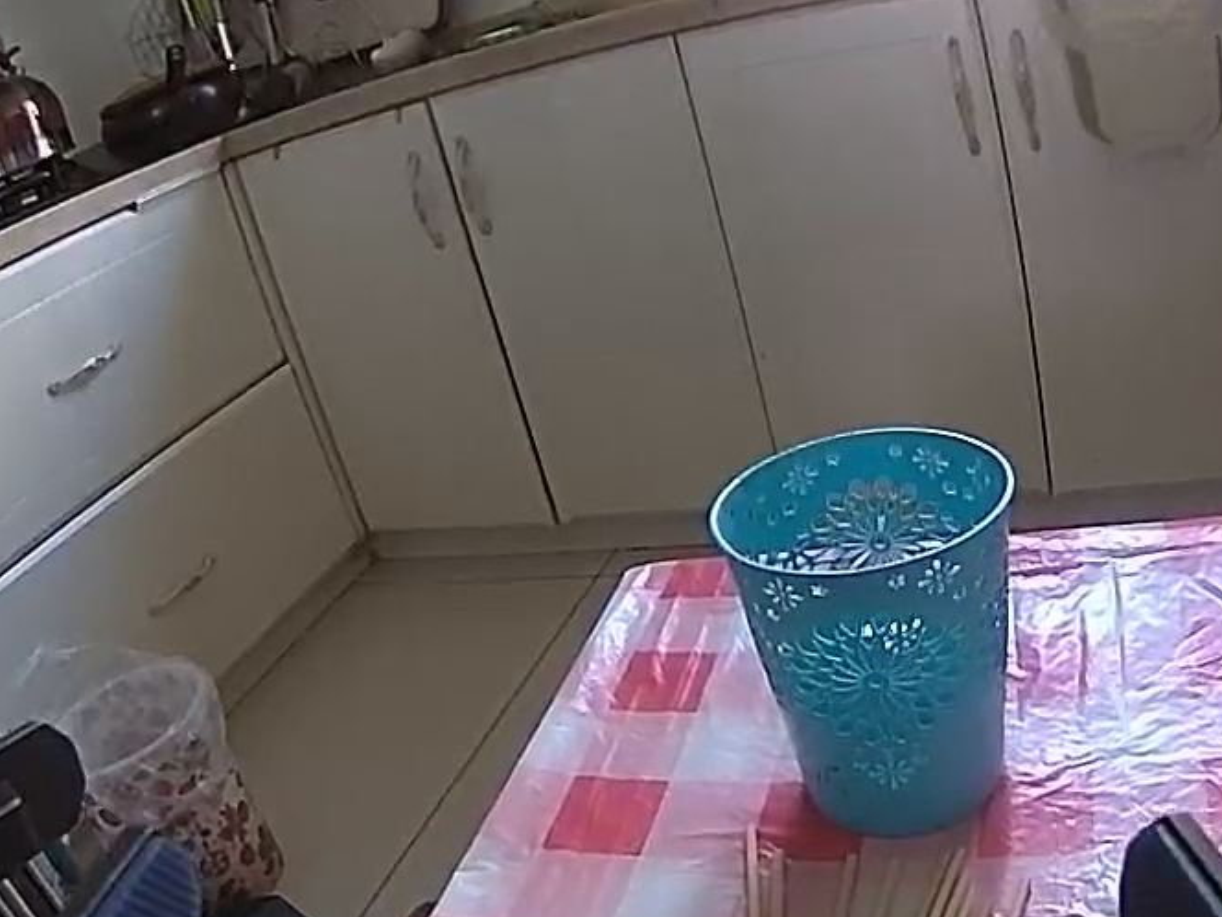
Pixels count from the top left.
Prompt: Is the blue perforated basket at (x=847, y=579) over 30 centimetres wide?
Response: No.

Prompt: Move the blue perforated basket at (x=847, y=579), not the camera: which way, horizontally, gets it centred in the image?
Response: Left.

